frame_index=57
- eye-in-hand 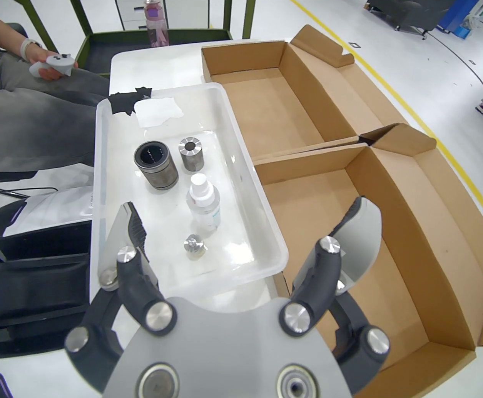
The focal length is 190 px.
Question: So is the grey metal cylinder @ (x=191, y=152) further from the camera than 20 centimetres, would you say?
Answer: yes

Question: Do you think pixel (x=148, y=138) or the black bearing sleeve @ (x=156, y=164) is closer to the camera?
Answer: the black bearing sleeve @ (x=156, y=164)

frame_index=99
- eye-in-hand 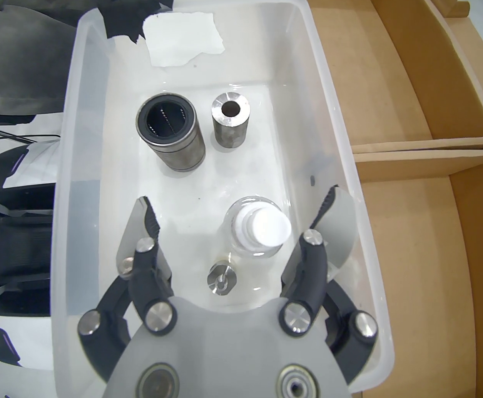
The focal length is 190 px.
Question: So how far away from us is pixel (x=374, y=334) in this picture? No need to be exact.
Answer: approximately 7 centimetres

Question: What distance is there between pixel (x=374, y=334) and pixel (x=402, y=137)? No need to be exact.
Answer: approximately 26 centimetres

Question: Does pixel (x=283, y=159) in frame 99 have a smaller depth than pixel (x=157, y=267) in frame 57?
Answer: yes

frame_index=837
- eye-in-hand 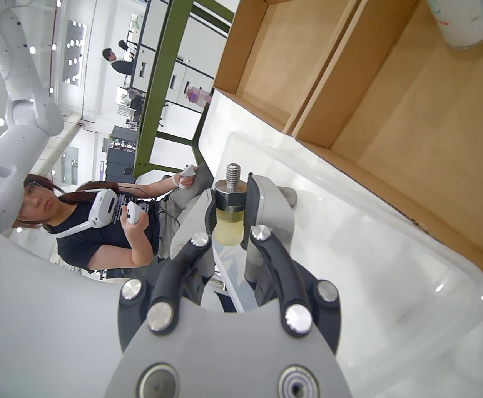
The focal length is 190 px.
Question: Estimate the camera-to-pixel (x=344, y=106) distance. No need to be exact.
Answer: approximately 22 centimetres

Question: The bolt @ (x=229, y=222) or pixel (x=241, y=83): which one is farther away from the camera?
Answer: pixel (x=241, y=83)

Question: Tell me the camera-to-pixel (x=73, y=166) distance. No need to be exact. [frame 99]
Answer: approximately 11 centimetres

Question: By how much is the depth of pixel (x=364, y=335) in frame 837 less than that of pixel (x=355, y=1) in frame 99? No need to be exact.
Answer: 7 centimetres

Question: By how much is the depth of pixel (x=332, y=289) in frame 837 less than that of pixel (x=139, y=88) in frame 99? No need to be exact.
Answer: 15 centimetres

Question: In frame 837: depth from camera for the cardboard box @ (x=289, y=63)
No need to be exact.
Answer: approximately 31 centimetres

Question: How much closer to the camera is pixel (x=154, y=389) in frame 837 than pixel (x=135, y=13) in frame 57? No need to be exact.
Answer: 123 centimetres

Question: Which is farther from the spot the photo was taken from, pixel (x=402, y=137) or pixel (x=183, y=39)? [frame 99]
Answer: pixel (x=402, y=137)

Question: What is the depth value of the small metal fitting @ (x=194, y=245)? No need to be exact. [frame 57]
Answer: approximately 26 centimetres

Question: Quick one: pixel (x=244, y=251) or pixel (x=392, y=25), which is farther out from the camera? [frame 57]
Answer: pixel (x=392, y=25)

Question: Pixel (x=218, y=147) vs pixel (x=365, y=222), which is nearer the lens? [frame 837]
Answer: pixel (x=365, y=222)

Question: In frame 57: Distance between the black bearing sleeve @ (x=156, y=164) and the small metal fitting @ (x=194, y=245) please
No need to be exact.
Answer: approximately 13 centimetres

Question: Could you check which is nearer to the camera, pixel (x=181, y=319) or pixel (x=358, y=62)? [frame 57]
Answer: pixel (x=181, y=319)

